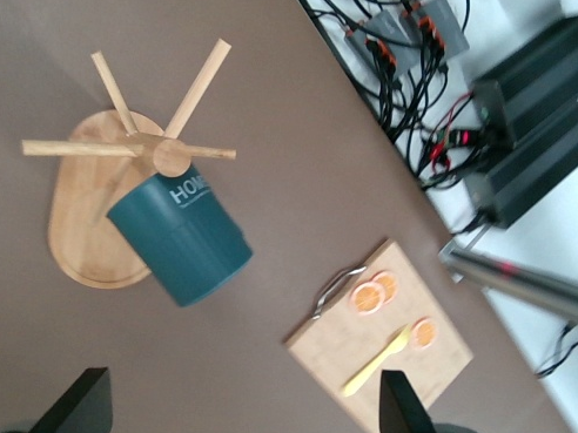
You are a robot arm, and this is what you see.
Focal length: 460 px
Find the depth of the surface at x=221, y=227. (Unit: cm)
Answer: 35.6
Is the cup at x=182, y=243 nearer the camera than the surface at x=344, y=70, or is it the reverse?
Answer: cup at x=182, y=243
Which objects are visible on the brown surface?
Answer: Wooden peg stand, teal mug, cutting board, orange slices, yellow utensil.
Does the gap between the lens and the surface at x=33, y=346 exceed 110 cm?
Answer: nope
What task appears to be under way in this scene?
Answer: The task appears to involve hanging a mug on a wooden stand or removing it, although the gripper is not holding anything.
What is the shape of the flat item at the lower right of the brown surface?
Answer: It is rectangular.
